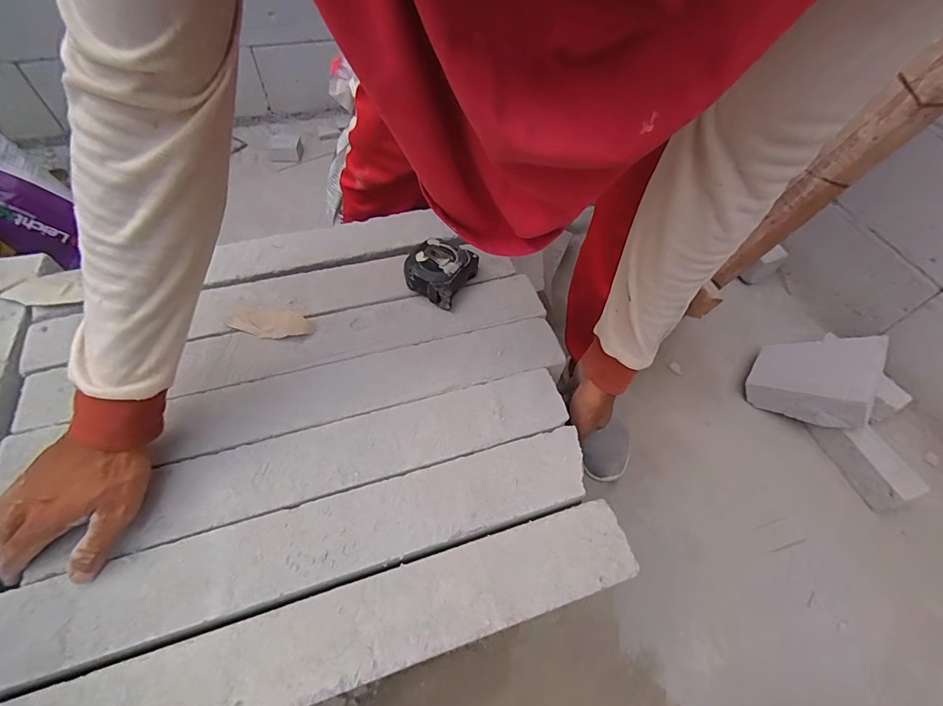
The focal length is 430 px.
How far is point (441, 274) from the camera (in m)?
0.543
